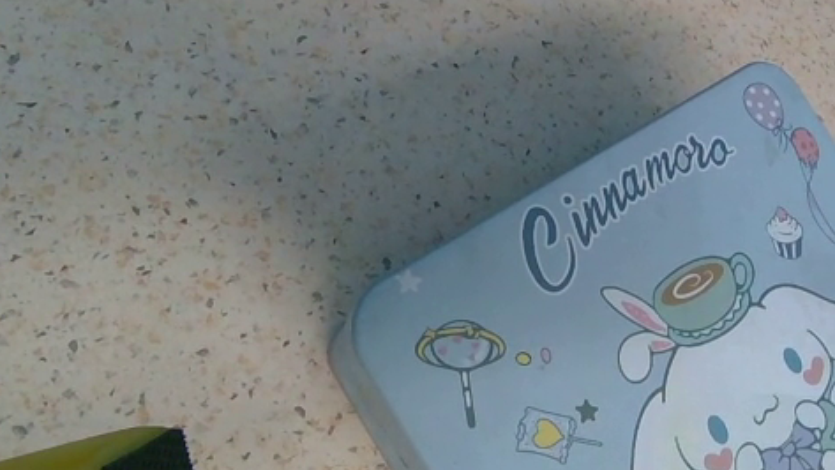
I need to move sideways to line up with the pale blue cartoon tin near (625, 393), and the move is 2.7 cm to the right.
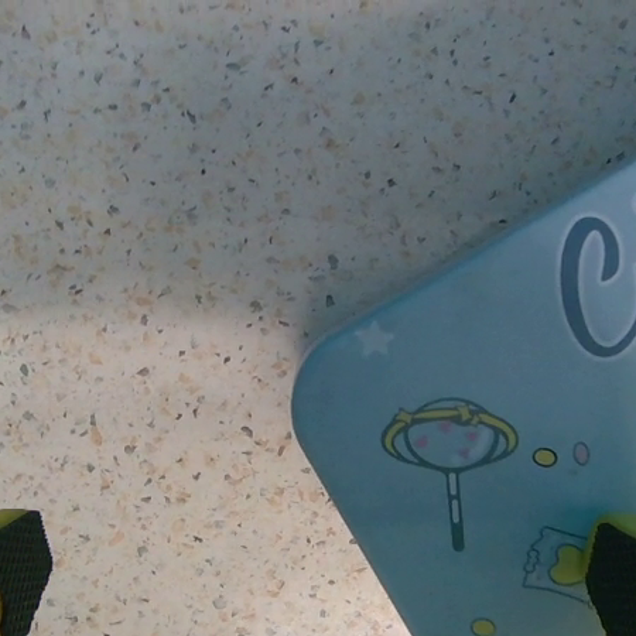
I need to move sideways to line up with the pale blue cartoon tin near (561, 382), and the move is 4.8 cm to the right.
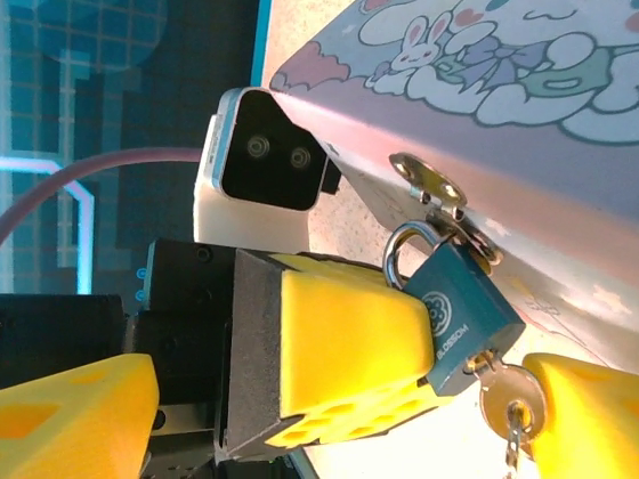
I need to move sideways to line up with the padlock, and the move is 2.7 cm to the right.
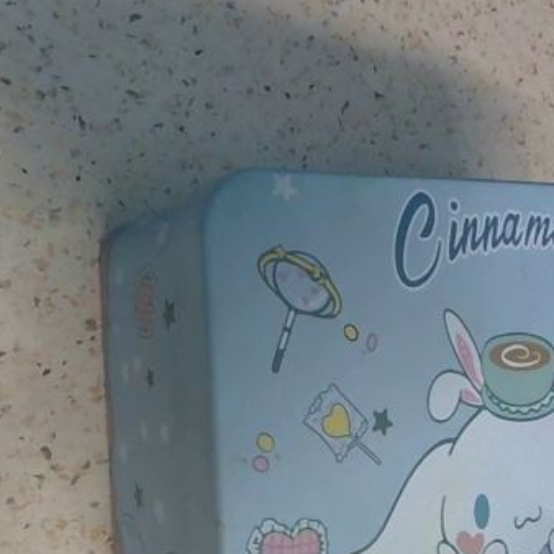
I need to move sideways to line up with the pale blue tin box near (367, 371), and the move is 2.7 cm to the right.
